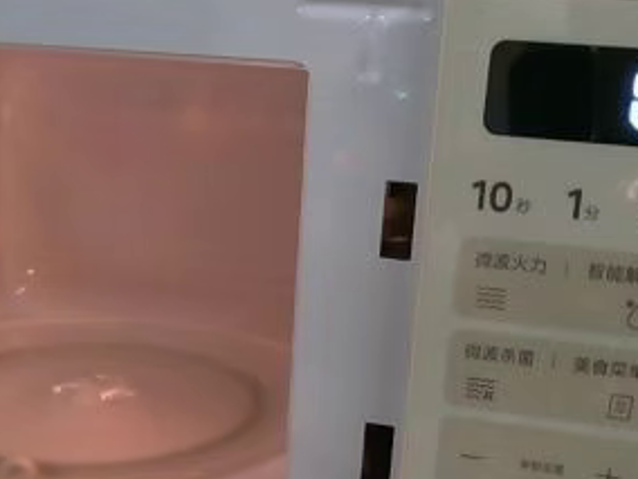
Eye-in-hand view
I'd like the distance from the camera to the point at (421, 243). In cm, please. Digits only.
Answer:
24.8
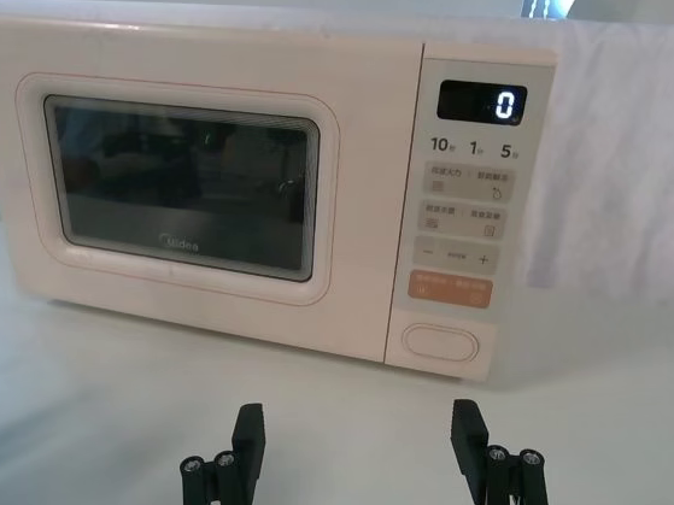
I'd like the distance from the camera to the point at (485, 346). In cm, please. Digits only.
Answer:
35.7
